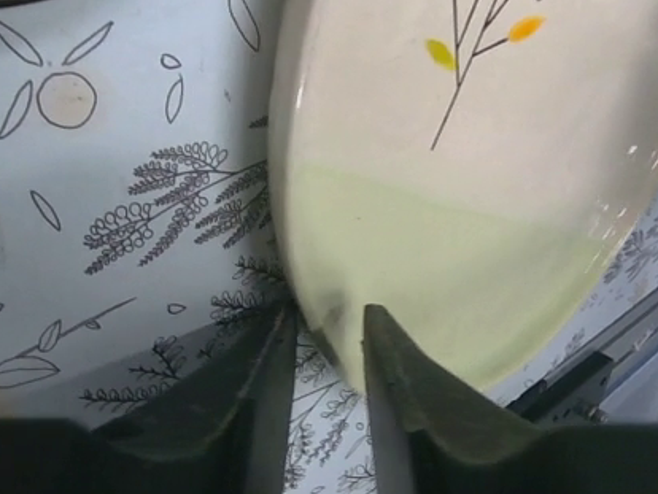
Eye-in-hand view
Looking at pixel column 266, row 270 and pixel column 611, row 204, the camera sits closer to pixel column 266, row 270.
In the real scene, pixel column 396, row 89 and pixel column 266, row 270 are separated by 5.0cm, point to point.
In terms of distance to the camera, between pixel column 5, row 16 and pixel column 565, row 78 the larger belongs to pixel column 565, row 78.
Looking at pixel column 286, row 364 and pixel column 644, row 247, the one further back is pixel column 644, row 247.
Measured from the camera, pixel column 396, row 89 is 13.7cm away.
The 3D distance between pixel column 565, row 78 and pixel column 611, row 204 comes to 7.8cm.
